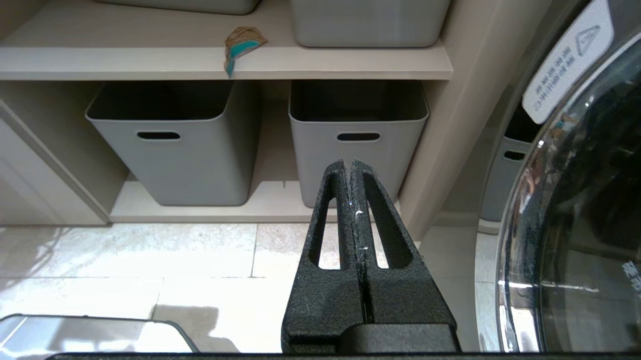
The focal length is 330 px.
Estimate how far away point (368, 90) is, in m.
0.81
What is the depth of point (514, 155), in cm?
33.7
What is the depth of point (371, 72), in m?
0.49
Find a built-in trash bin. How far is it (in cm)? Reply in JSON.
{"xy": [348, 130], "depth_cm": 59.3}
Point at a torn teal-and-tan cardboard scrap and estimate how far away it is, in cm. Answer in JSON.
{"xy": [246, 39], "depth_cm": 50.1}
